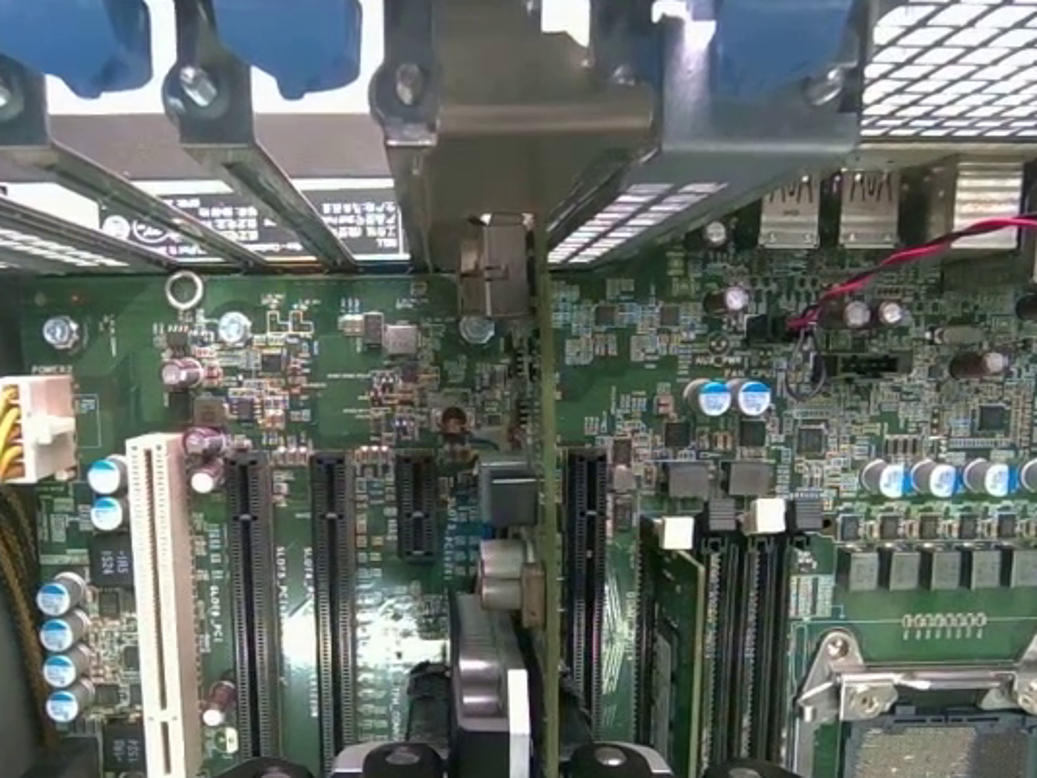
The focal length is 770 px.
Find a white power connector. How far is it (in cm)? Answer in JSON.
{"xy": [45, 396], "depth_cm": 17.0}
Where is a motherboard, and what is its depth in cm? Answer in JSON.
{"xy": [811, 577], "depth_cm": 19.3}
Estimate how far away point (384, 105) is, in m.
0.075
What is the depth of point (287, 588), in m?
0.191
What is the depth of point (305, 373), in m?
0.185
